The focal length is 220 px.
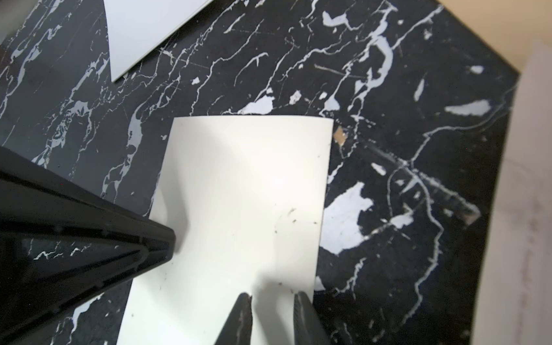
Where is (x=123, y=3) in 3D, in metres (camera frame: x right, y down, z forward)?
(-0.141, -0.146, 0.204)

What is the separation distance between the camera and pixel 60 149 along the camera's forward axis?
0.185 m

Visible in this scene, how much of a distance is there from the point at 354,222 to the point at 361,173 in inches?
0.85

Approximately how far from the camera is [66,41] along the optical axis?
231 mm

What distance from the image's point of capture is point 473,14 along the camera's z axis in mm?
103

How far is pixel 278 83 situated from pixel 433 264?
111mm

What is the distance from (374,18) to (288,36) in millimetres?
48

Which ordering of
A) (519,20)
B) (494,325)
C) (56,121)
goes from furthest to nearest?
(56,121), (519,20), (494,325)

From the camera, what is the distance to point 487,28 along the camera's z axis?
0.326ft

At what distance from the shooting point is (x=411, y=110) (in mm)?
102

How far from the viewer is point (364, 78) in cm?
11.3

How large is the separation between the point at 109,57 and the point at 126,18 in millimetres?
35

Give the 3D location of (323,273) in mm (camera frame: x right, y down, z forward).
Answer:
(21, 42, 96)

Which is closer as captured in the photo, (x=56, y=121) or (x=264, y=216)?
(x=264, y=216)

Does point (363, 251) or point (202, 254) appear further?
point (202, 254)

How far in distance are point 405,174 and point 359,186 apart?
0.019 metres

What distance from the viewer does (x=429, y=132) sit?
3.82 inches

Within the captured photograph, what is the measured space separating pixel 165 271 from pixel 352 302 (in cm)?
10.0

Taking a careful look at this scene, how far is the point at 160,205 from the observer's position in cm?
13.5

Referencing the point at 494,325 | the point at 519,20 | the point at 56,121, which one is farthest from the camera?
the point at 56,121

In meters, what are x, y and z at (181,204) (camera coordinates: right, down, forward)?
(-0.056, 0.018, 0.130)

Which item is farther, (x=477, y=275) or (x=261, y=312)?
(x=261, y=312)

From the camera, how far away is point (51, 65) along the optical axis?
0.229m
